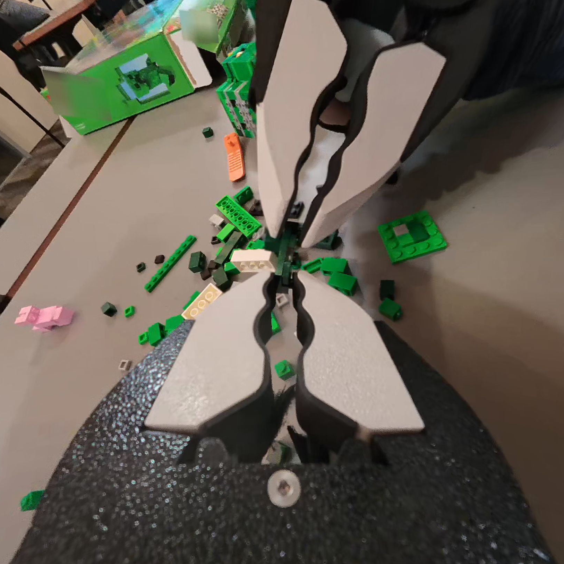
the small dark green lego assembly at x=285, y=255 observed depth: 0.127 metres
line length the pink lego pig at x=43, y=316 to the part-built green model at x=236, y=98: 0.278 metres
true distance the orange brick separator at x=235, y=157 to the grey table at x=92, y=213: 0.210 metres
the small dark green lego assembly at x=285, y=255 → the bright green plate at x=413, y=237 length: 0.096 metres
the bright green plate at x=413, y=237 camera range: 0.177 metres
nearer the camera, the orange brick separator at x=235, y=157 or the grey table at x=92, y=213: the orange brick separator
